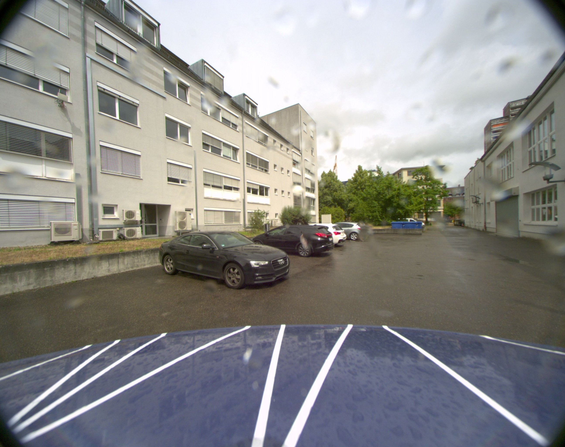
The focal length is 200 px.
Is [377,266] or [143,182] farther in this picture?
[143,182]

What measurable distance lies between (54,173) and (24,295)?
7137 millimetres

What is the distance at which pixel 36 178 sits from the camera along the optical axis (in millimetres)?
8558

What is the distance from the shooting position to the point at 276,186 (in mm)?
25770

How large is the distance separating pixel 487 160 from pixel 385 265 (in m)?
26.2

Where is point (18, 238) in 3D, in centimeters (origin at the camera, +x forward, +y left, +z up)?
(805, 1077, -52)

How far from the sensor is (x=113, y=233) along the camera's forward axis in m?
10.3

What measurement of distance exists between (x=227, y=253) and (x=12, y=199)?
9.89 meters

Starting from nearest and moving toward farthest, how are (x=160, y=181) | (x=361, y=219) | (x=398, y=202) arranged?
(x=160, y=181) < (x=398, y=202) < (x=361, y=219)

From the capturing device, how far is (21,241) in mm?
8125

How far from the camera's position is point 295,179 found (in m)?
29.4

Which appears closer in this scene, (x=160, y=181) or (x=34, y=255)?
(x=34, y=255)

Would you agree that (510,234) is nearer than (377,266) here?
No

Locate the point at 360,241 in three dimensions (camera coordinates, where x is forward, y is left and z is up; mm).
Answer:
(15666, -6068, -1273)

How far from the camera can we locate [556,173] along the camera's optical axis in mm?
10128

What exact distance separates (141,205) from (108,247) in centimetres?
391

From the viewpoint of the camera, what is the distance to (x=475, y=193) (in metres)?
27.8

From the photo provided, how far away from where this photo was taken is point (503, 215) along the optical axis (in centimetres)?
1797

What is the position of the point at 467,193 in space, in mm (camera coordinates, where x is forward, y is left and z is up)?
(35061, -32432, 5739)

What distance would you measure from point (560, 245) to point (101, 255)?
67.3ft

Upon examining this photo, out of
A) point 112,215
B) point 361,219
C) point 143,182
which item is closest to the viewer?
point 112,215

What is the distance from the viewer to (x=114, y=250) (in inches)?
318

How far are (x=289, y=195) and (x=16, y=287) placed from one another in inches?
941
